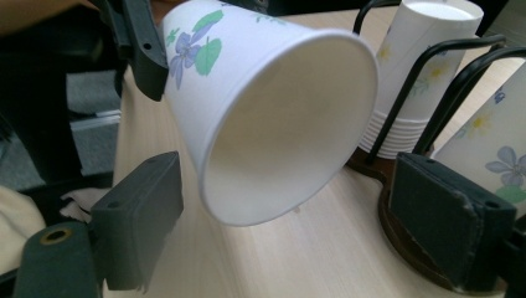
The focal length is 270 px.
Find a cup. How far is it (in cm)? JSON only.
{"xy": [273, 81], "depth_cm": 11.6}
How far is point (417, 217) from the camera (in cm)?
9.3
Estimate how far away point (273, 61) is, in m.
0.053
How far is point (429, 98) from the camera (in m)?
0.208
